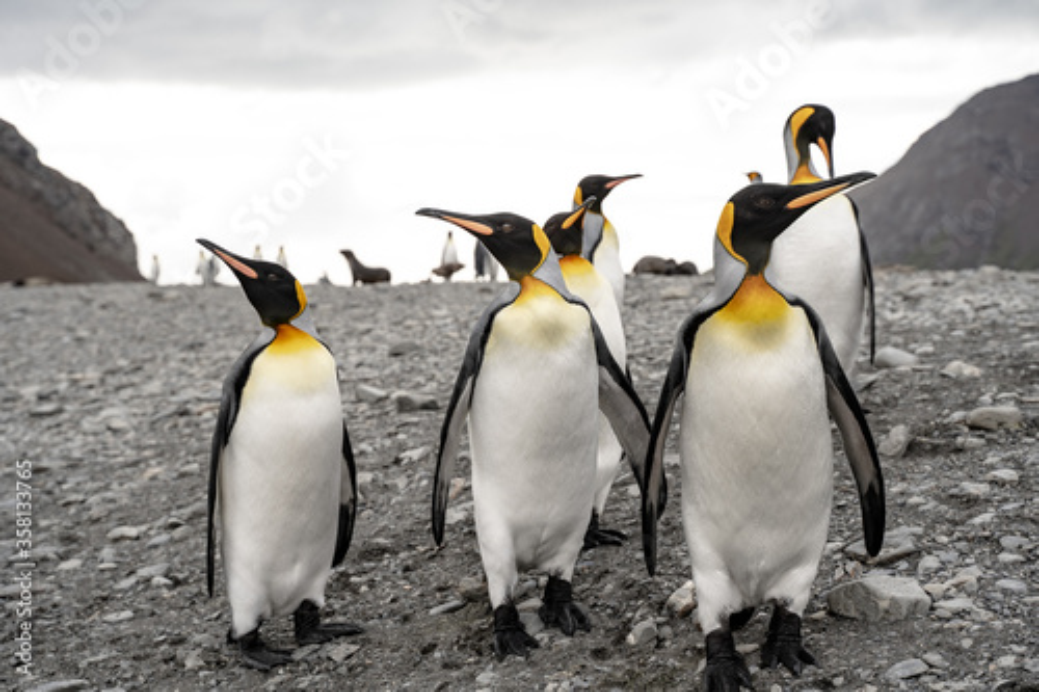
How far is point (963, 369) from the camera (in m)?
5.928
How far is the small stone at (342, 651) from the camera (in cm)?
372.3
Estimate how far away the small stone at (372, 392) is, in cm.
737.1
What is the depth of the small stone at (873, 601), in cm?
319.7
